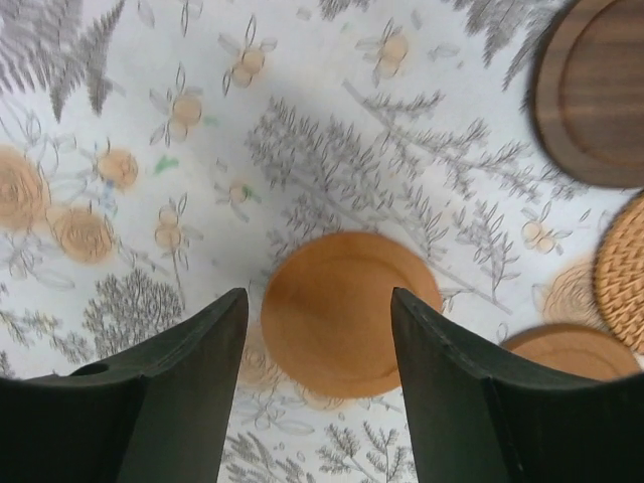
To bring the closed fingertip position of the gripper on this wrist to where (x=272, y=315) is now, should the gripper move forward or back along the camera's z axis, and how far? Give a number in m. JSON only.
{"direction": "forward", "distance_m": 0.051}

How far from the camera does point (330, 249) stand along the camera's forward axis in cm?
19.0

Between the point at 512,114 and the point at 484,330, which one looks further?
the point at 484,330

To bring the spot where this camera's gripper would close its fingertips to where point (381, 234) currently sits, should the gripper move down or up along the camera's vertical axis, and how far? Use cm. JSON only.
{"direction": "up", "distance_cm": 2.4}

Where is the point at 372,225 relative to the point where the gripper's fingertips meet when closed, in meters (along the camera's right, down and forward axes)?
(0.025, -0.029, 0.039)

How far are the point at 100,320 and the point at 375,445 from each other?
167 millimetres

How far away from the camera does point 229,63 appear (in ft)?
0.558

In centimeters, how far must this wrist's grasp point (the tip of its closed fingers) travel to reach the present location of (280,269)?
5.0

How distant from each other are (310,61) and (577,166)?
0.411 ft

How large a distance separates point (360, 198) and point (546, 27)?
10.5cm

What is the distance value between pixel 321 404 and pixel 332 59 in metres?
0.175

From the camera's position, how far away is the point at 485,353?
0.085 meters

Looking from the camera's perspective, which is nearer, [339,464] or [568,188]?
[568,188]

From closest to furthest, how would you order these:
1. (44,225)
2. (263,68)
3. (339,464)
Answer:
(263,68), (44,225), (339,464)

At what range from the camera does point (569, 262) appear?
0.628ft

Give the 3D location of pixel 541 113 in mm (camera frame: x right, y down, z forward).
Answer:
(93, -56, 166)

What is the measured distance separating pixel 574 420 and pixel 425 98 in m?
0.152

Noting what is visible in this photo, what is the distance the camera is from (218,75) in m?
0.172

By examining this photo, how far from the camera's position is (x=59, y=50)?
17.0 cm

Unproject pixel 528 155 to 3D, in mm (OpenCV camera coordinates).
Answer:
(93, -41, 178)

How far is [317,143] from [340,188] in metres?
0.023

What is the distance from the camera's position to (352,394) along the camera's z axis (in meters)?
0.212

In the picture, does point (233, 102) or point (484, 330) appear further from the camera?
point (484, 330)

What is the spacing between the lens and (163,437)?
0.073m

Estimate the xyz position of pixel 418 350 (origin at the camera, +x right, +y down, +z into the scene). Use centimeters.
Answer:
(2.6, 2.9, 10.8)

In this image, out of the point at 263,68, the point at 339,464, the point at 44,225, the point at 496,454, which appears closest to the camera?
the point at 496,454

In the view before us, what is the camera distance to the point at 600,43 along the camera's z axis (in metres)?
0.159
